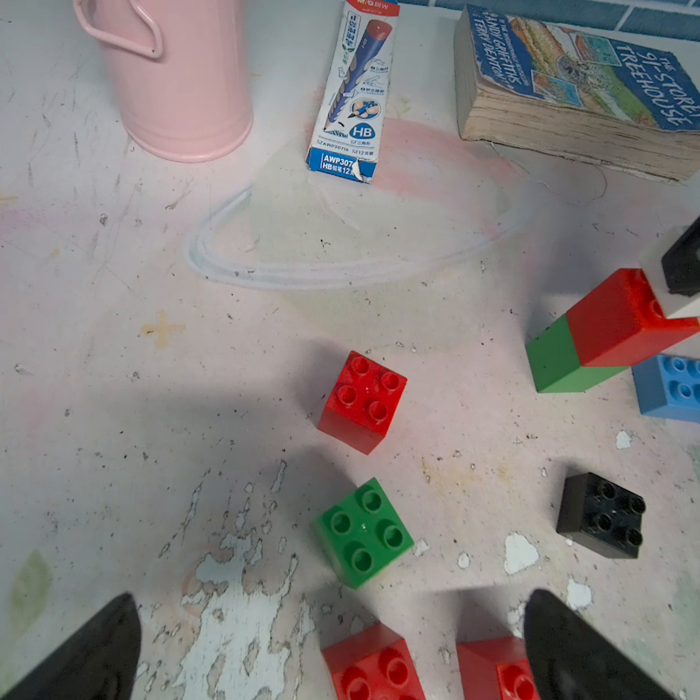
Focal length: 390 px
1. Along the horizontal axis of the image, is the green square brick @ (365, 538) left or right of the red brick @ (622, 331)?
Left.
2. Is the green square brick @ (365, 538) on the right-hand or left-hand side of the book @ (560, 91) in this picture?
Left.
3. From the camera's point of view, does the green square brick @ (365, 538) need to move closer or farther to get to the book?
Farther.
4. On screen, must the red brick @ (622, 331) move down or up to reach the green square brick @ (365, 538)?
Down.
5. Is the green square brick @ (365, 538) too wide for the fingers, given they open to 0.07 metres?
No.
